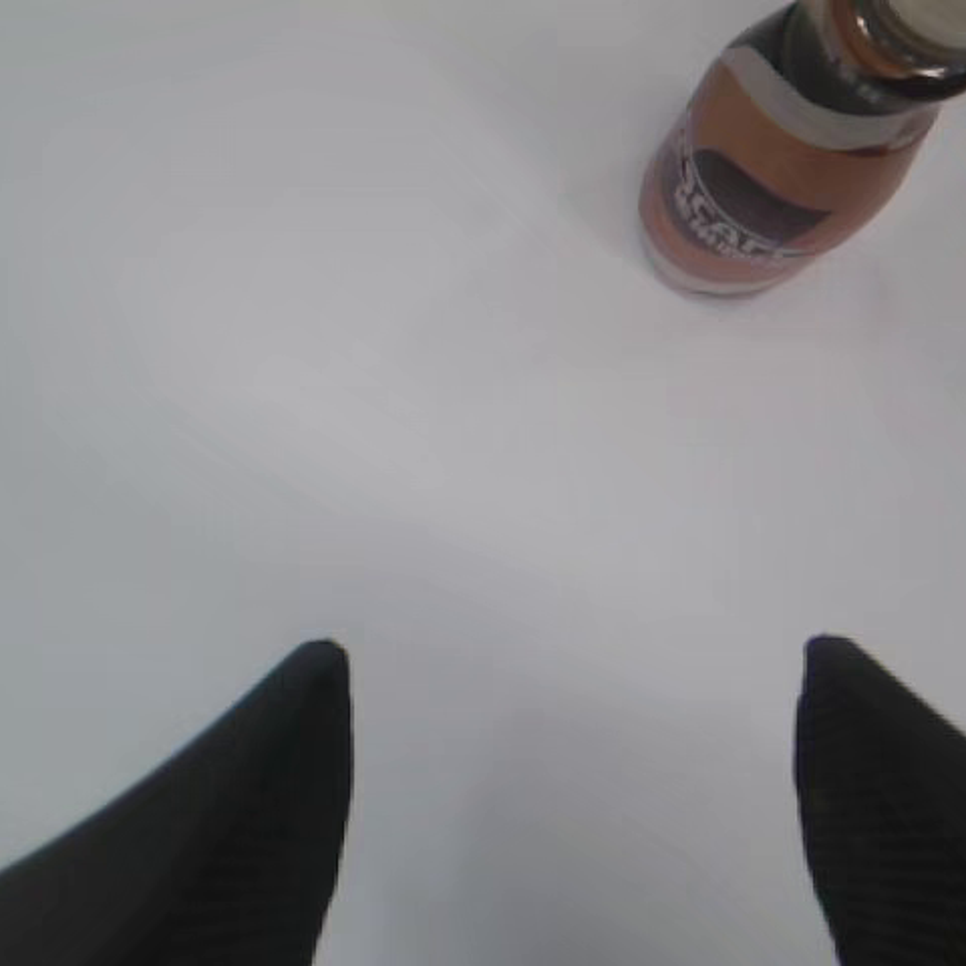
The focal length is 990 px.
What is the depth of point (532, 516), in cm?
30.2
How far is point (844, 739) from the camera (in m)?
0.103
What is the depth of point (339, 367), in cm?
29.7
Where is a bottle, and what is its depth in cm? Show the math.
Location: (801, 131)
Endpoints: (733, 45), (902, 178)
Apparent size = √((902 - 733)² + (178 - 45)²) = 215 px
Real size ≈ 4.9 cm
Distance from the camera = focal length · real size / apparent size = 990 · 4.9 / 215 = 22.6 cm
